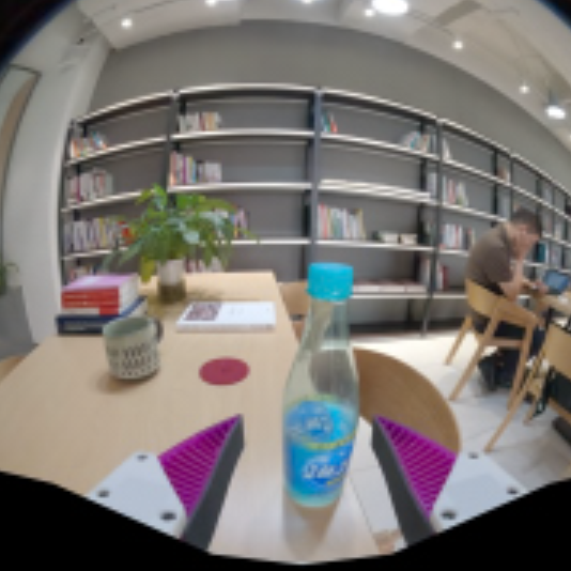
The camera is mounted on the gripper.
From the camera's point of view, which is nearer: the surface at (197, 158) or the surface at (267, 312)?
The surface at (267, 312) is closer.

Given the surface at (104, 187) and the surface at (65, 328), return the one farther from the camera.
the surface at (104, 187)

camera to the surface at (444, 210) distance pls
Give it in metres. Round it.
About 2.3 meters.

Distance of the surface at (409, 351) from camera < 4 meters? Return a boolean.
true

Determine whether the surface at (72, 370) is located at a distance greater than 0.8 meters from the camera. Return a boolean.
false

